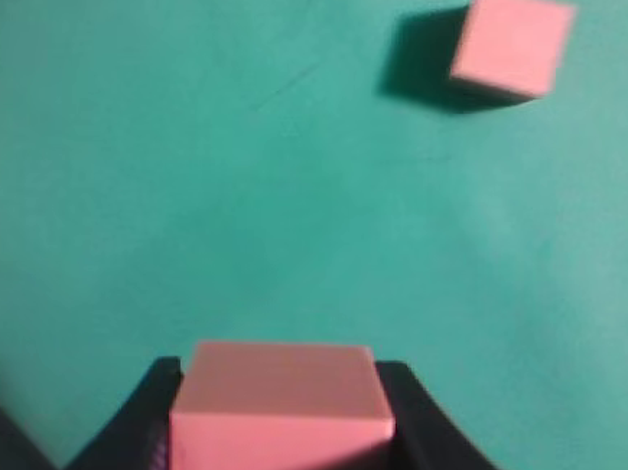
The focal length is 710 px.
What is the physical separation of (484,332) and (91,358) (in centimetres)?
15.6

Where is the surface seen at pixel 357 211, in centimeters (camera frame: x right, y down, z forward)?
(1.7, -0.9, 27.3)

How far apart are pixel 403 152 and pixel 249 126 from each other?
60 mm

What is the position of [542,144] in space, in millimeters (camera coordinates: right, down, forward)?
(84, -33, 265)

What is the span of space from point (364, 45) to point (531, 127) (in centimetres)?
6.9

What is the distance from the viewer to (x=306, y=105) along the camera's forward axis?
0.271 metres

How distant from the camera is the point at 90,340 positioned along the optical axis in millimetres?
288

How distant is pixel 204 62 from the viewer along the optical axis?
0.273m

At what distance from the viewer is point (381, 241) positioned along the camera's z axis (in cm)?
27.3

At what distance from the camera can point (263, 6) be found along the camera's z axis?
10.59 inches

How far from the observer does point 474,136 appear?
0.267 metres

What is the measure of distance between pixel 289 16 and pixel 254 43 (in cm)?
1.7

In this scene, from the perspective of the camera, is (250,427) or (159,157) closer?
(250,427)

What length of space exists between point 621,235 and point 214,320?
156mm

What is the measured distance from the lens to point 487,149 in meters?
0.267

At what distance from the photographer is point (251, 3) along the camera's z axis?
26.9cm

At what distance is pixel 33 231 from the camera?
285mm

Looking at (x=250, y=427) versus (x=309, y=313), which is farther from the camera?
(x=309, y=313)

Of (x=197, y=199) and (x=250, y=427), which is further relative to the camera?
(x=197, y=199)

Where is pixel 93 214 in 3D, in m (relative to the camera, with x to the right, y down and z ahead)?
(-0.089, -0.008, 0.283)

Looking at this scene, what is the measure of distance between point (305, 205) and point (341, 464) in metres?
0.186
